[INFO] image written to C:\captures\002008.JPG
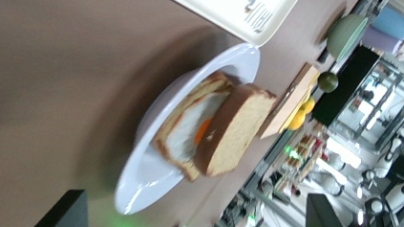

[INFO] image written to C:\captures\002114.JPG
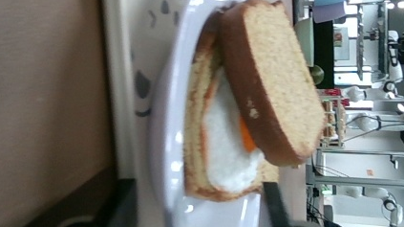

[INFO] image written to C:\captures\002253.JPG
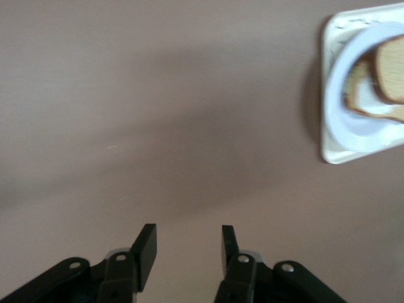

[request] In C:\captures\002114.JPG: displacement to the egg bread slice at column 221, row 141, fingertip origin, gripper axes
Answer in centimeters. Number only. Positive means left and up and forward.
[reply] (-1.0, 1.6, 5.7)
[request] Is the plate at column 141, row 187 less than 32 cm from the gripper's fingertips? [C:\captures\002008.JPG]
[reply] Yes.
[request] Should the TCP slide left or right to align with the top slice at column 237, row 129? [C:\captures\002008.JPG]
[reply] right
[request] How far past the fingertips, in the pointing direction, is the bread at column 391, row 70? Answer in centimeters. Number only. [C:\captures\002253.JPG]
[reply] 24.3
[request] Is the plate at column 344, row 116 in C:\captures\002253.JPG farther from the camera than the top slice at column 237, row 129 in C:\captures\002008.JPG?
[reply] Yes.
